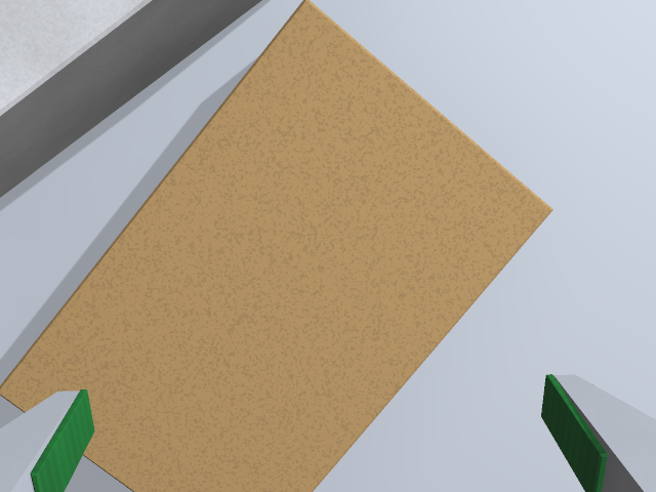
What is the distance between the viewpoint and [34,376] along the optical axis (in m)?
0.18

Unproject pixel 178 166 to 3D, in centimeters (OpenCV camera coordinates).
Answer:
(-4.3, -2.3, 17.6)

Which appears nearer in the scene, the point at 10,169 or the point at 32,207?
the point at 10,169

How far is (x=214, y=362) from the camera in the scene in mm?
183

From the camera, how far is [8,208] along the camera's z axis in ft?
0.66

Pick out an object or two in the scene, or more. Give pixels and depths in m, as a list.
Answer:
- box (281, 276): 0.181 m

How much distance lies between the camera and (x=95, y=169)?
0.657 ft

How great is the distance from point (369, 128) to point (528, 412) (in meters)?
0.12

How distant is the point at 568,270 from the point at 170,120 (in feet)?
0.47

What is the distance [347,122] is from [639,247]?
0.11 m

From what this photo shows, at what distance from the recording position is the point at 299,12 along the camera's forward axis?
0.17 m

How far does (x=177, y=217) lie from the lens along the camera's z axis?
178mm

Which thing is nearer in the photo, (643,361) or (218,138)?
(218,138)

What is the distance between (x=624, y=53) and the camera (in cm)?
20.5

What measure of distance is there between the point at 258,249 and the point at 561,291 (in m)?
0.11

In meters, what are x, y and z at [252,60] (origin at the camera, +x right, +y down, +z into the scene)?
(-0.024, -0.060, 0.199)

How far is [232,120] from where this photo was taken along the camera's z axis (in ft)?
0.57

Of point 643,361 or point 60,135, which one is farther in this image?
point 643,361
